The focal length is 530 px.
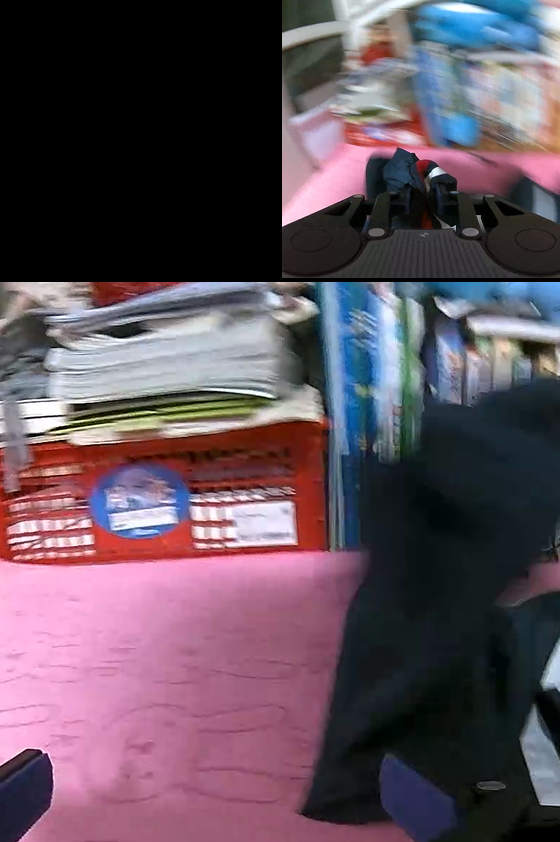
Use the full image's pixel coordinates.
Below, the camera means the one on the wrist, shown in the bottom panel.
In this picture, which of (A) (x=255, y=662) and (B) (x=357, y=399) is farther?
(B) (x=357, y=399)

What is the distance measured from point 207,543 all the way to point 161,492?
66mm

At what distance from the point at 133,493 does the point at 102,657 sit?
0.693 feet

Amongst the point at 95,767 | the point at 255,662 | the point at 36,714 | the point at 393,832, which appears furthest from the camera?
the point at 255,662

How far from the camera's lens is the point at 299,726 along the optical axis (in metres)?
0.260

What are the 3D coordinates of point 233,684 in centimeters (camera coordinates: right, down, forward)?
(-2.6, 6.9, 29.8)

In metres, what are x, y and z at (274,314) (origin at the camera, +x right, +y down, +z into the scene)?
(0.000, -0.201, 0.402)

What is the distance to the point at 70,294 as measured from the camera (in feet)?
1.690

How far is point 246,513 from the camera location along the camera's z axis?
0.499m

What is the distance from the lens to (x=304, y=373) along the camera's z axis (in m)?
0.485

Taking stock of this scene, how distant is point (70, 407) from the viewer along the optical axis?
0.454 metres

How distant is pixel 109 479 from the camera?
494mm

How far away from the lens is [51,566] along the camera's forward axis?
1.707 ft

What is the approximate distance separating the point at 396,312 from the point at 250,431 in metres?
0.183

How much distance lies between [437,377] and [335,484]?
0.500 ft

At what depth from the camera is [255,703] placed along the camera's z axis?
0.281 meters

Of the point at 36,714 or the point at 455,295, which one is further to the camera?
the point at 455,295
